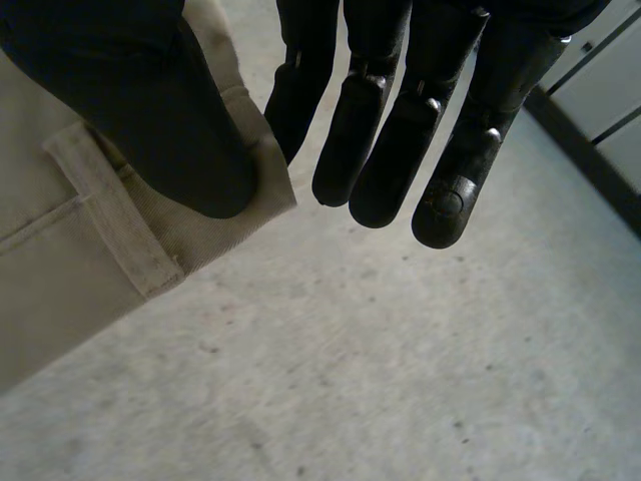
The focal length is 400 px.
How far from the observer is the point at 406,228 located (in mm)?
767

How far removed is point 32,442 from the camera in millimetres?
396

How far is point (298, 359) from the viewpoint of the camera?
0.551 meters

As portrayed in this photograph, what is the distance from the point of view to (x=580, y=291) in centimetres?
90.3

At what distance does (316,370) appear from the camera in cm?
55.4

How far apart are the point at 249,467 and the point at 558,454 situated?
525 mm

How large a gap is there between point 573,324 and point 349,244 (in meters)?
0.539

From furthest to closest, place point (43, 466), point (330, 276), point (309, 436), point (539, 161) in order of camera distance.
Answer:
1. point (539, 161)
2. point (330, 276)
3. point (309, 436)
4. point (43, 466)

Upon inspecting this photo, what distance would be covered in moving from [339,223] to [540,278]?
494mm

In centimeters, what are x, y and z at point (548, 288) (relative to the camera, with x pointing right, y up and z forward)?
(50.7, -11.1, 85.9)

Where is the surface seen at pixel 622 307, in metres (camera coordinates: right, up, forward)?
(0.736, -0.168, 0.941)

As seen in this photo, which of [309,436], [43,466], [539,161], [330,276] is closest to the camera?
[43,466]

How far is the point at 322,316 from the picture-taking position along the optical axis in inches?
23.58

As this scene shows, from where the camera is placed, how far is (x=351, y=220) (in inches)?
28.26

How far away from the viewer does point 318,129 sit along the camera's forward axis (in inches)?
31.60

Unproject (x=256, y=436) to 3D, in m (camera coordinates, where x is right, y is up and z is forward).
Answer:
(-0.074, -0.244, 0.482)

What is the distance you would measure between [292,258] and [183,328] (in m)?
0.199

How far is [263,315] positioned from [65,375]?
244 millimetres

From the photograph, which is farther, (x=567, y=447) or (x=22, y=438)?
(x=567, y=447)

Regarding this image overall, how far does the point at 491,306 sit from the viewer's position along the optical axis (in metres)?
0.757

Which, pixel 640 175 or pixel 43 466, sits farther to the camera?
pixel 640 175

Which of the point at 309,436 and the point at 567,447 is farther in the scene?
the point at 567,447

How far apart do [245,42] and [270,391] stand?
70.6cm
